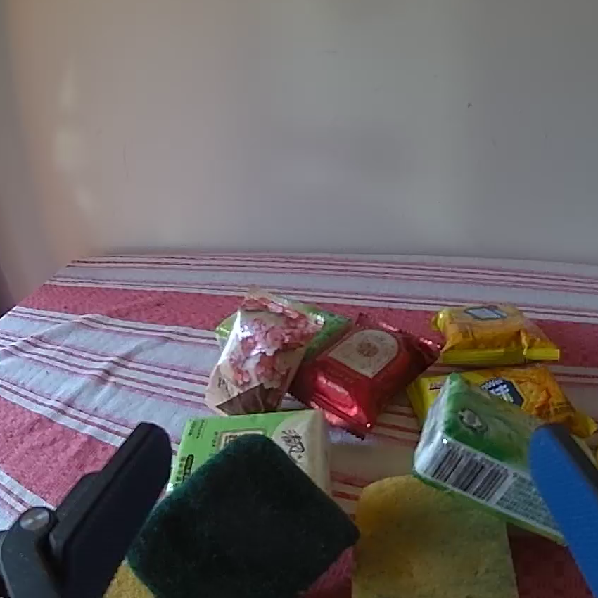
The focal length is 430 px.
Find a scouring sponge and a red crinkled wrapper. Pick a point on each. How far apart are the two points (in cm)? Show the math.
Scouring sponge: pixel (245, 535), depth: about 11.9 cm
Red crinkled wrapper: pixel (354, 376), depth: about 21.3 cm
Difference in the image plane: about 5.1 cm
Depth difference = 21.3 - 11.9 = 9.4 cm
Total distance = sqrt(difference in the image plane^2 + depth difference^2) = sqrt(5.1^2 + 9.4^2) = 10.7 cm
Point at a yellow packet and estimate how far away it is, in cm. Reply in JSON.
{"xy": [484, 335], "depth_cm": 21.4}
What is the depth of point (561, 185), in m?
0.33
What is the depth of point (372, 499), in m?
0.15
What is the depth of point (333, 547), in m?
0.12
